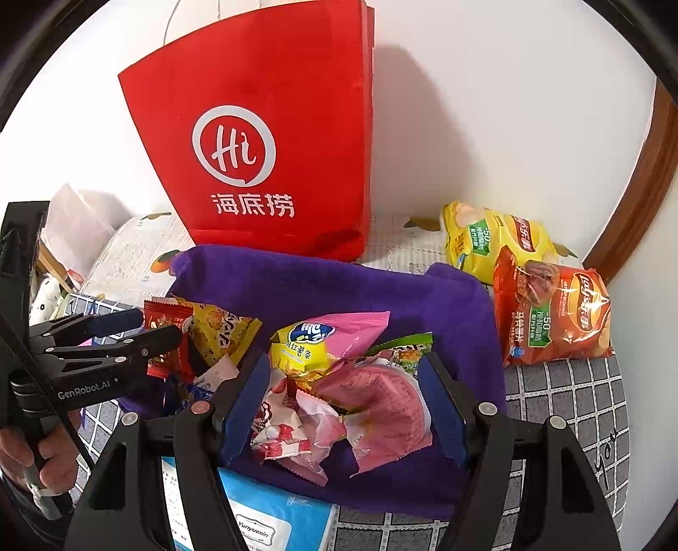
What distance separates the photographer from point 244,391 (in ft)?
0.26

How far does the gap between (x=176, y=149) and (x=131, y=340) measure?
17.8 centimetres

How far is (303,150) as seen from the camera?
0.18 m

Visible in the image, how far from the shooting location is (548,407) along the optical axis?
7.30 inches

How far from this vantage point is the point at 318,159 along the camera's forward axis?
0.625 feet

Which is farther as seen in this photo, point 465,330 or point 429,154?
point 429,154

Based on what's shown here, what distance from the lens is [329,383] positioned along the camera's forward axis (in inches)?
5.50

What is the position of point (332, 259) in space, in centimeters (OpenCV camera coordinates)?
(-1.3, -3.2, 29.1)

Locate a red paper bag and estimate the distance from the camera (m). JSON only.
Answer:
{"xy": [263, 148], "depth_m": 0.184}

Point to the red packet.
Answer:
(165, 322)

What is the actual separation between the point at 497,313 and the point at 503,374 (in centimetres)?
6.3

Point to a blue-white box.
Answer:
(263, 513)

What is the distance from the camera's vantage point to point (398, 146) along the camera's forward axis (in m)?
0.29

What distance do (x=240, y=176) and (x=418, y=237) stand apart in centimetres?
23.4

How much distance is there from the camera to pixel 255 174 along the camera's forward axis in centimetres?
20.7

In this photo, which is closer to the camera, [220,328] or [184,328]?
[184,328]

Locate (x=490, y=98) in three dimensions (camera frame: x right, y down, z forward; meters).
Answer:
(0.172, -0.223, 0.208)

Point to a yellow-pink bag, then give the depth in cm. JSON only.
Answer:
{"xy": [309, 339], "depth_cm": 17.7}

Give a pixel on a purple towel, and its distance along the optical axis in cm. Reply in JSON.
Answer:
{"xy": [322, 288], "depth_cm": 26.5}

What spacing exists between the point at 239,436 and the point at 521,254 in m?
0.32

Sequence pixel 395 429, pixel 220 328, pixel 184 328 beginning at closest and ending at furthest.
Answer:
pixel 395 429
pixel 184 328
pixel 220 328

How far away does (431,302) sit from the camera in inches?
9.60
